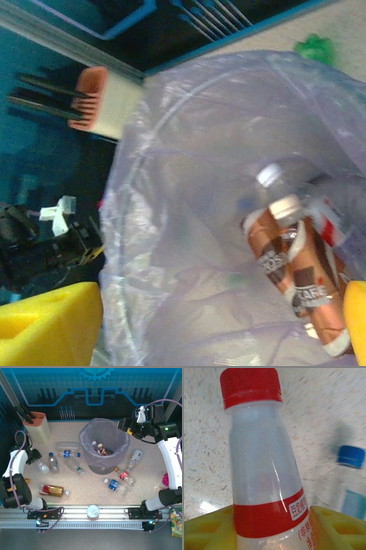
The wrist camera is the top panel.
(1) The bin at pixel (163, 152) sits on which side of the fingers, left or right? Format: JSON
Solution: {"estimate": "left"}
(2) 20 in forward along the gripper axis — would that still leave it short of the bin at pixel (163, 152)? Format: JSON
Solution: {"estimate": false}
